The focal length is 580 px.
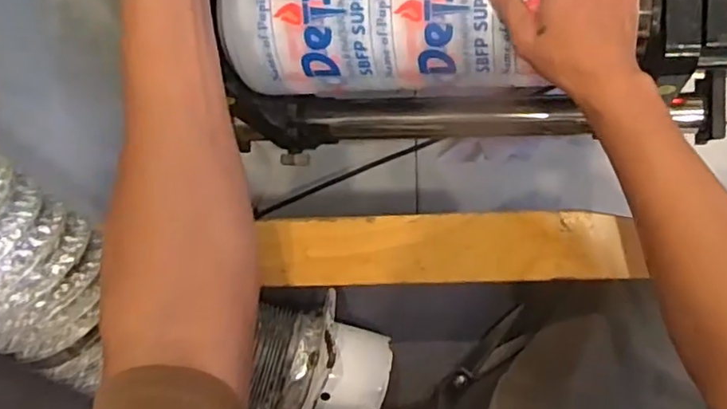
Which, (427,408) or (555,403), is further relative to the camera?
(427,408)

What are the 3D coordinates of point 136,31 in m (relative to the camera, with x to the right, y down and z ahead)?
(-0.132, -0.103, 0.387)

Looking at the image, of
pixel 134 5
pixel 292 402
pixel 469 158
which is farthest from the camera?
pixel 469 158

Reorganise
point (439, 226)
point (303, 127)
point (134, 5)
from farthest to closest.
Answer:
point (303, 127)
point (439, 226)
point (134, 5)

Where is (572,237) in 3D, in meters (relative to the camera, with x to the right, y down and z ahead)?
(0.180, 0.029, 0.469)

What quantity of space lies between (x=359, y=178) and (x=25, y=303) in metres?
0.65

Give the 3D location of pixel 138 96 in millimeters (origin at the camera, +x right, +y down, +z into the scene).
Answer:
(-134, -65, 394)

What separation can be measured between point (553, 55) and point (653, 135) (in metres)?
0.10

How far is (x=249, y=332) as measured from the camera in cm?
41.5

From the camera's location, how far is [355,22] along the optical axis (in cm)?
50.2

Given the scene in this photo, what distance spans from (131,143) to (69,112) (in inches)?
17.66

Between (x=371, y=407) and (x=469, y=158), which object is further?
(x=469, y=158)

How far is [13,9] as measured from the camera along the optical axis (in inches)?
30.23

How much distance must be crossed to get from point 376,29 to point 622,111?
220 millimetres

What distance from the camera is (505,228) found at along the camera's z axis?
1.584 feet

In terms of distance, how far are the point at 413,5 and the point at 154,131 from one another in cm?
22.7

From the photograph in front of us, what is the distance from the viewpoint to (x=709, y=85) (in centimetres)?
58.8

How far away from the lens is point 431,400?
629 mm

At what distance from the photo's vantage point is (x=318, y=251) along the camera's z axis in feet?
1.73

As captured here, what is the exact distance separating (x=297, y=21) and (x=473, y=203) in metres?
0.57

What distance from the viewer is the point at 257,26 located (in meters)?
0.52

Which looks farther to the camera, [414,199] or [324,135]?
[414,199]

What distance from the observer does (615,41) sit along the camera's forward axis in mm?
393
